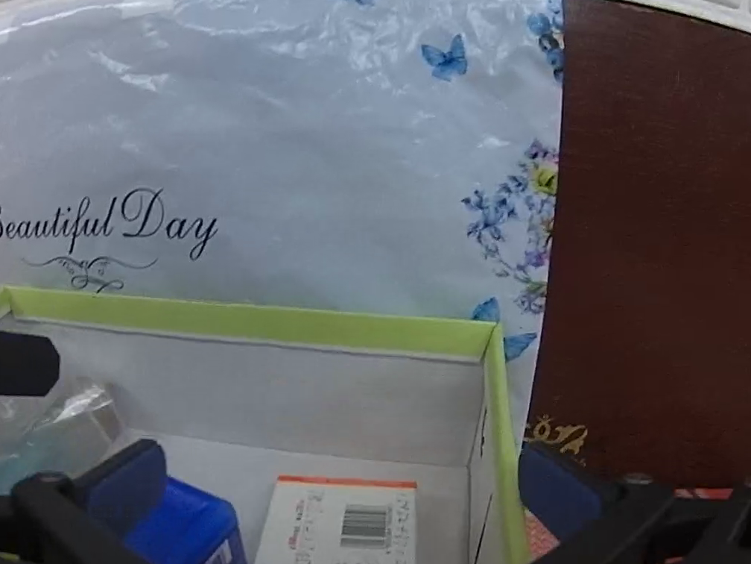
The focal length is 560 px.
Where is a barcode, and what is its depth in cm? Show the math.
Position in the image: (365, 524)
Edges: (341, 525), (389, 528)
Size in the image = √((389 - 341)² + (528 - 525)²) = 48 px
Real size ≈ 2.1 cm
Depth = focal length · real size / size in the image = 560 · 2.1 / 48 = 24.5 cm
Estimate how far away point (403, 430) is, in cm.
27.1
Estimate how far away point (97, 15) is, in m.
0.224
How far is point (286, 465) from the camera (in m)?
0.287
